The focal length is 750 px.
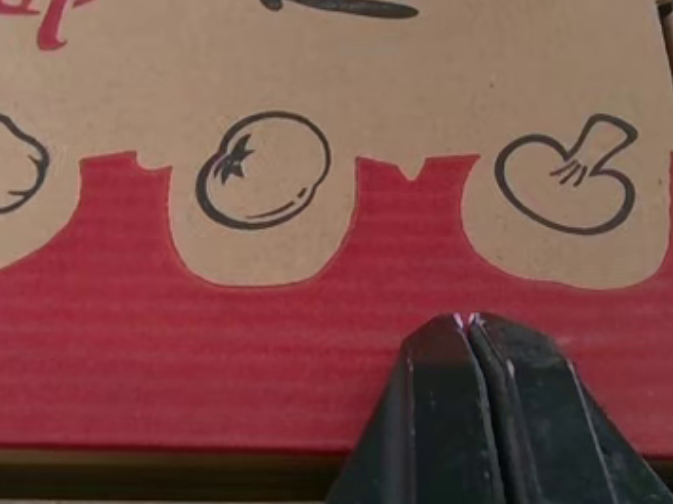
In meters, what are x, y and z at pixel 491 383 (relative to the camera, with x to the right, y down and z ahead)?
(0.016, 0.014, 0.076)

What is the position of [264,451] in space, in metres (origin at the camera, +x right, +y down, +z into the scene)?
(-0.009, 0.025, 0.094)

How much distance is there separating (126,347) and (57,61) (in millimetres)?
56

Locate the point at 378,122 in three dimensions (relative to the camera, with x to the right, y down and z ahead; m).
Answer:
(0.007, -0.020, 0.118)

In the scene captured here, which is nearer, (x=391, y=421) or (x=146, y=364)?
(x=391, y=421)

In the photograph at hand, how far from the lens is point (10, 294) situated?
0.353 ft

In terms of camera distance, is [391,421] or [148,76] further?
[148,76]

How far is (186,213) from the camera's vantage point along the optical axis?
113mm

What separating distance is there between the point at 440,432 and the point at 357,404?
30 mm

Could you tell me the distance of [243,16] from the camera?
13.2 cm

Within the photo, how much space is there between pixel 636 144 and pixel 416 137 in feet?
0.110

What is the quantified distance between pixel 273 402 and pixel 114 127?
53mm

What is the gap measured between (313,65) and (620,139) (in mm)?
50

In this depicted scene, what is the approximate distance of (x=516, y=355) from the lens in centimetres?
8.1

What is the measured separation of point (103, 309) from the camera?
0.105 meters

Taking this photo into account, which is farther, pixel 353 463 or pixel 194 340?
pixel 194 340

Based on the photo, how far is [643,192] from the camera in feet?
0.353

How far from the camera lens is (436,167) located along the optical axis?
0.370 feet

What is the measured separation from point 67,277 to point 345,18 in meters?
0.062

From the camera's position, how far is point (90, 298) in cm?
10.6

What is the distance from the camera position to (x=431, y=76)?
121 millimetres
